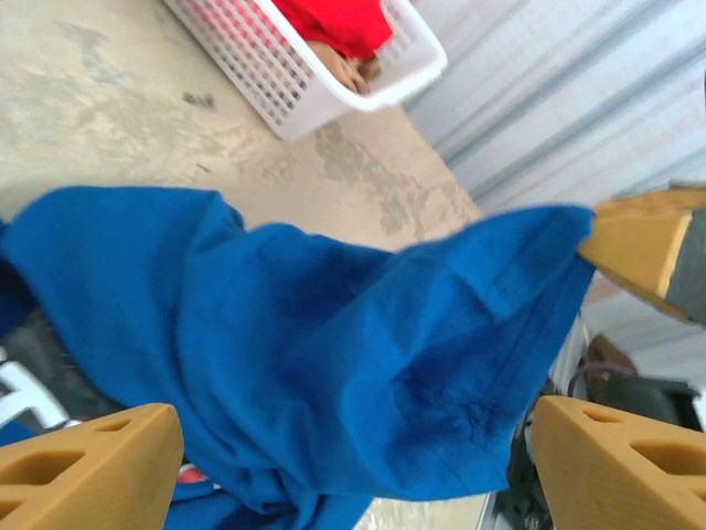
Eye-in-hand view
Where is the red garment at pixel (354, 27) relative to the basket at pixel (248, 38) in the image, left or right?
right
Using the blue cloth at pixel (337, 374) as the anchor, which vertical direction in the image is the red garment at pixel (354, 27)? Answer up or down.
up
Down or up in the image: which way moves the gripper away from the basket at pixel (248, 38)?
down
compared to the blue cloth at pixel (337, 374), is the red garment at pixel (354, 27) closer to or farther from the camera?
farther
